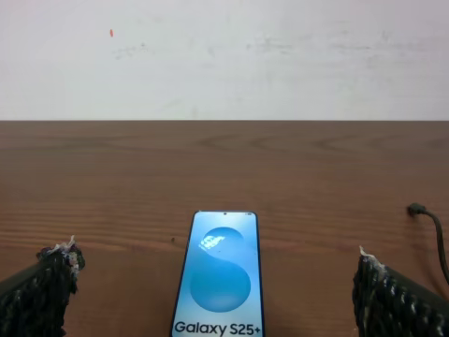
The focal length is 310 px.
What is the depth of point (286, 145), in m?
0.53
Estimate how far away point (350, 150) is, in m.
0.51
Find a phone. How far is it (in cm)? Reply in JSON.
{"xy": [218, 310], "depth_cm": 25.7}
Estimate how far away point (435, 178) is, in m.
0.43
